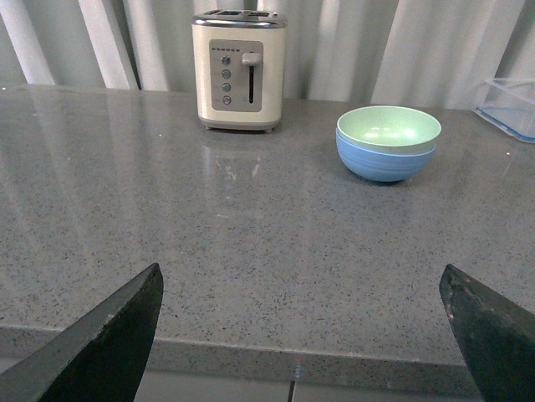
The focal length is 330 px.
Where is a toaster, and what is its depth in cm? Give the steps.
Pixel: (238, 45)
Opposite edges: (194, 67), (283, 72)
Apparent size = √((283 - 194)² + (72 - 67)²) = 89 px
Physical size ≈ 14.2 cm
Distance from the camera = focal length × physical size / apparent size = 330 × 14.2 / 89 = 52.7 cm
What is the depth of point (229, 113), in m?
0.560
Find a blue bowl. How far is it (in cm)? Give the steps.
Pixel: (372, 165)
Opposite edges: (338, 154), (423, 166)
Apparent size = √((423 - 338)² + (166 - 154)²) = 86 px
Physical size ≈ 10.9 cm
Distance from the camera = focal length × physical size / apparent size = 330 × 10.9 / 86 = 41.8 cm
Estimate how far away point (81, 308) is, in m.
0.264
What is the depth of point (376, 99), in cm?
79.3
